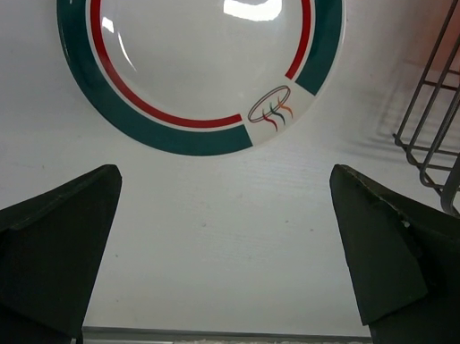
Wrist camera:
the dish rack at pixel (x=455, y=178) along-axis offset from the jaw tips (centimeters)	4.2
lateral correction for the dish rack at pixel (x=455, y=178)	right
